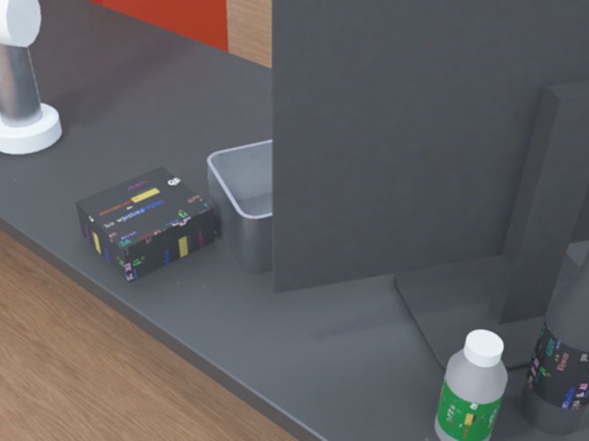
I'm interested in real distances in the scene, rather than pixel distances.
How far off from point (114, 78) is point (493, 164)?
2.588ft

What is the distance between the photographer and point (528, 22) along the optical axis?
58.2 cm

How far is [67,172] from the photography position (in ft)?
3.296

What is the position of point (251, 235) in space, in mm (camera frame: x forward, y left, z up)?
(806, 48, -17)

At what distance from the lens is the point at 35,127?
103.6cm

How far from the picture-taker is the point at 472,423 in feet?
2.062

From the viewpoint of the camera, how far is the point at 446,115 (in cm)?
61.6

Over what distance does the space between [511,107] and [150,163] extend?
56.4cm

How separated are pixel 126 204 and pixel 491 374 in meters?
0.473

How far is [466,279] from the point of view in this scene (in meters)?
0.826

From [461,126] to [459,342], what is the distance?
24.3cm

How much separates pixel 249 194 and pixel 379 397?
0.359m

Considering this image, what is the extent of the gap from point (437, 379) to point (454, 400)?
9.8 centimetres

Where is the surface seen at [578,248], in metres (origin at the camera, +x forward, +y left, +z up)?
(0.890, -0.349, -0.034)

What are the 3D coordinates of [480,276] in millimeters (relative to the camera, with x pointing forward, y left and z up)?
(830, -215, -65)

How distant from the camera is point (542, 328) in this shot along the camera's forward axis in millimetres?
635

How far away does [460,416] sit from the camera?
24.75 inches

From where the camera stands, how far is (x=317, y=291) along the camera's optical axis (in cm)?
82.0
